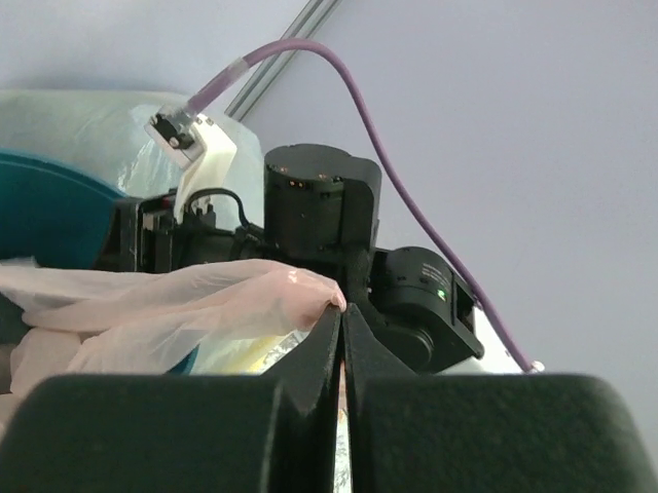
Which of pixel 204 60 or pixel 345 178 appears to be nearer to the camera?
pixel 345 178

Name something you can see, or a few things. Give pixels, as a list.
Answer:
- pink bag (169,308)

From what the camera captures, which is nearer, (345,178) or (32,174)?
(345,178)

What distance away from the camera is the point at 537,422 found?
0.102ft

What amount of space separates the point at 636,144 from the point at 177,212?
612 mm

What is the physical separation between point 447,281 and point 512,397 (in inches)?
10.44

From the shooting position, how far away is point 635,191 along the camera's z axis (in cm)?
59.6

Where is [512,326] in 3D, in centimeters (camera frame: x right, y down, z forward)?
(30.5, 13.3, 71.8)

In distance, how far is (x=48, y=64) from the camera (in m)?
0.556

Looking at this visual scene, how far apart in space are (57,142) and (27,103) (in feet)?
0.210

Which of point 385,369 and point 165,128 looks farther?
point 165,128

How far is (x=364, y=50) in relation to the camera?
2.430 ft

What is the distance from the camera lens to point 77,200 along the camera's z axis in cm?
40.1

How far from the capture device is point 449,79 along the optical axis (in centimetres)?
68.6

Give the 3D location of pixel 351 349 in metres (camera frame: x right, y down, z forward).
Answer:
(0.005, 0.023, 0.099)

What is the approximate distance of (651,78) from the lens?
1.843 ft

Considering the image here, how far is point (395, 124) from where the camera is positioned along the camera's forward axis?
2.437 ft

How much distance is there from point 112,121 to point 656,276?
0.746m
